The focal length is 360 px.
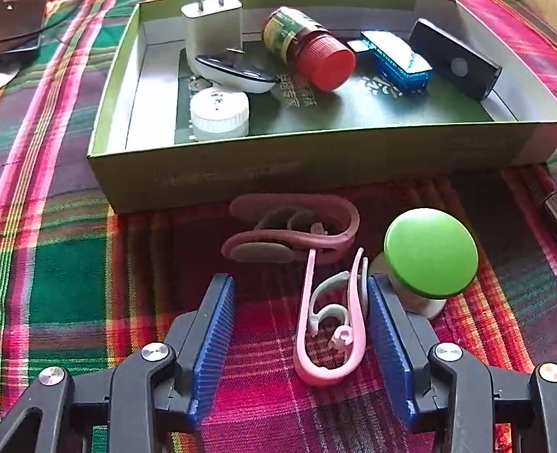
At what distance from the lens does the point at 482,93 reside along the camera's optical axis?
0.193m

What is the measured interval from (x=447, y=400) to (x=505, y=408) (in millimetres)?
15

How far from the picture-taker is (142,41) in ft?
0.666

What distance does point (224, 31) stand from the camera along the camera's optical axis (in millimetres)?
180

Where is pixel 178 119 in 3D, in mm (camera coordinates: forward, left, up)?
(174, 52, 54)

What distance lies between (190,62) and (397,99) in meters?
0.127

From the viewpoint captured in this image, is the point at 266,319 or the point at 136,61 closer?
the point at 266,319

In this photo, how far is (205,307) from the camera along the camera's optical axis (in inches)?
3.96

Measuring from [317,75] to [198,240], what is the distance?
104 mm

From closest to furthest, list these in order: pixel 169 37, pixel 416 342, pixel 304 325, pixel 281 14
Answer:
pixel 416 342, pixel 304 325, pixel 281 14, pixel 169 37

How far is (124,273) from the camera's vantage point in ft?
0.433

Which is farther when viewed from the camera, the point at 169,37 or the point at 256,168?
the point at 169,37

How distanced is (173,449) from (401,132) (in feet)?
0.464

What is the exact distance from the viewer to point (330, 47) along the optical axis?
0.553ft

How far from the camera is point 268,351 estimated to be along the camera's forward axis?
0.119 metres

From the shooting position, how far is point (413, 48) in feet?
0.691

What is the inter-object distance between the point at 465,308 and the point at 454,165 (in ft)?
0.229

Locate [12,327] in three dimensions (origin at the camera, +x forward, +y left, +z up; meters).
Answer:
(0.115, 0.111, -0.045)

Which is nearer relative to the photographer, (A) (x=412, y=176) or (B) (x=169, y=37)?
(A) (x=412, y=176)

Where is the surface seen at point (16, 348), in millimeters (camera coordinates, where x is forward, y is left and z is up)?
(111, 106, -52)

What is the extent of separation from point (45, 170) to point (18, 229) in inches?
1.41

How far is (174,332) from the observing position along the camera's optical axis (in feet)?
0.297

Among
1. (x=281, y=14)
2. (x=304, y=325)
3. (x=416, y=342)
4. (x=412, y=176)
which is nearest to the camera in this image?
(x=416, y=342)
